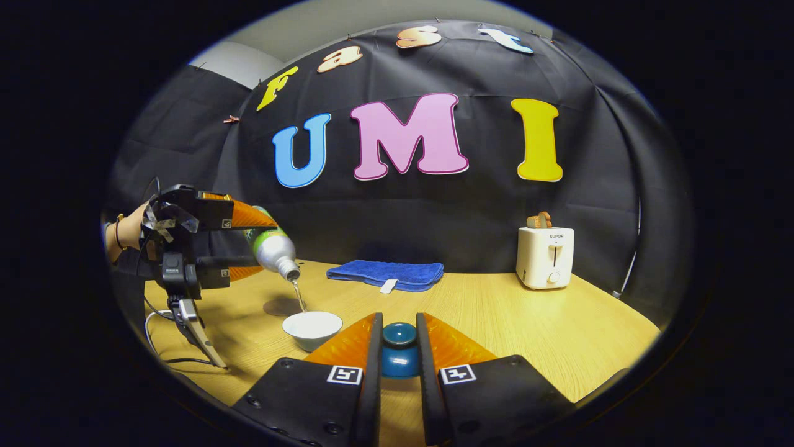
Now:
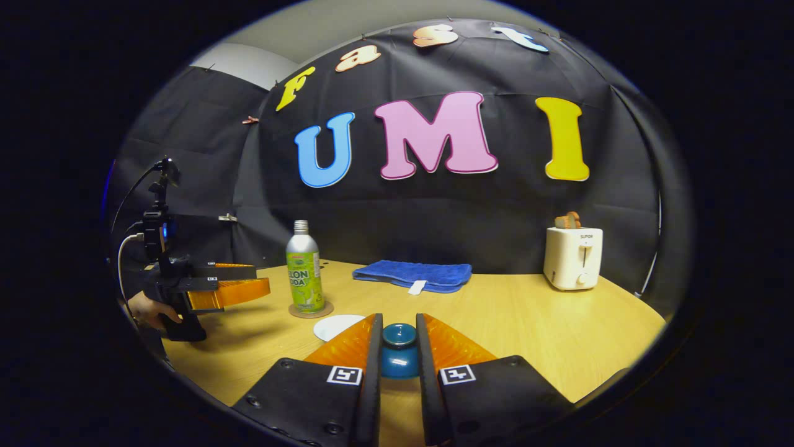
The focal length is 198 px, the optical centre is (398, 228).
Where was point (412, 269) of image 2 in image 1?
[384, 269]
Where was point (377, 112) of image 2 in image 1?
[353, 113]
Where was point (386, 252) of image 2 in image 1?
[359, 252]
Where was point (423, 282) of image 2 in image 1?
[394, 281]
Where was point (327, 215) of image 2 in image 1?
[302, 215]
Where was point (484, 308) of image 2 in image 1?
[453, 307]
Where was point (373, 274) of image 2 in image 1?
[346, 274]
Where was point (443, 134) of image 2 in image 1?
[415, 135]
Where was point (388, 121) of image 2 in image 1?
[363, 122]
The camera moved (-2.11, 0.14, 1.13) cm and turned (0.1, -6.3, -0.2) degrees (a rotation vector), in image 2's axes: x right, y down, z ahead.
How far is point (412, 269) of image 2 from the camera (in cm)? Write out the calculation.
In image 1: (384, 269)
Lens distortion: small
With the camera's turn undone = (384, 269) rotated by (-0.1, 6.3, 0.2) degrees = (406, 269)
Shift in x = 406 - 412 = -6 px, too small to triangulate
Estimated depth ≈ 63.9 cm
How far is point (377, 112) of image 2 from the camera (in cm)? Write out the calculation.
In image 1: (353, 113)
Lens distortion: too large to triangulate
Estimated depth ≈ 62.3 cm
